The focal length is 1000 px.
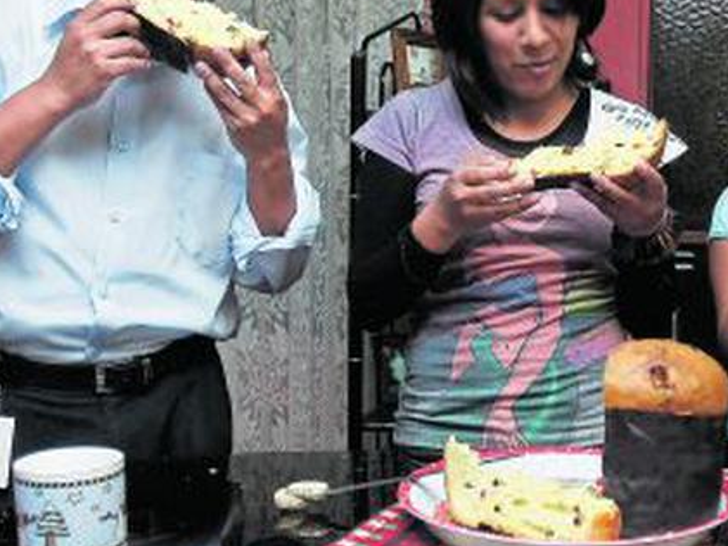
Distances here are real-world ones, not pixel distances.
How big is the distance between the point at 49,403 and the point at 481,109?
0.74 metres

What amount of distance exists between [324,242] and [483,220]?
266 cm

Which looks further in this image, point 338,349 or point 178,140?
point 338,349

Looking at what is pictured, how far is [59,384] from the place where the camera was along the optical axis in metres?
1.43

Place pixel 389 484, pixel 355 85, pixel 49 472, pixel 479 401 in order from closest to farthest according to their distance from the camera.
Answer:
pixel 49 472, pixel 389 484, pixel 479 401, pixel 355 85

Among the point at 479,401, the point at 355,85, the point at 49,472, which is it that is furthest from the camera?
the point at 355,85

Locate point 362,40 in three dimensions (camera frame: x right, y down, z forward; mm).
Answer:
(-3, -890, 3831)

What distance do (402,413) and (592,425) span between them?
11.3 inches

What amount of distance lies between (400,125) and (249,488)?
0.61 metres

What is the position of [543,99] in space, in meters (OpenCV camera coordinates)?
(0.28, -0.27, 1.53)

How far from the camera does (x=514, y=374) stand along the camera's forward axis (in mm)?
1416

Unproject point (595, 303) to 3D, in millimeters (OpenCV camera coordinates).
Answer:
(346, 46, 1469)

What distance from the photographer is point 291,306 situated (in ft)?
13.3

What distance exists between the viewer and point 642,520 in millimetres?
951

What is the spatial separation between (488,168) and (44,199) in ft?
2.06

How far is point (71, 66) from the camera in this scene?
4.41 feet

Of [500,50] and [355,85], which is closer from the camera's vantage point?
[500,50]

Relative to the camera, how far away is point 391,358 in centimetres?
364

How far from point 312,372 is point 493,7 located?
2.75 meters

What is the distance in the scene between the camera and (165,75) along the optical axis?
5.08ft

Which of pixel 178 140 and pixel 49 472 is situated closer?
pixel 49 472

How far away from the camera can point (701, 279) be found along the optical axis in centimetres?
320

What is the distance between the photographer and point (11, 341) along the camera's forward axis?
1437 millimetres
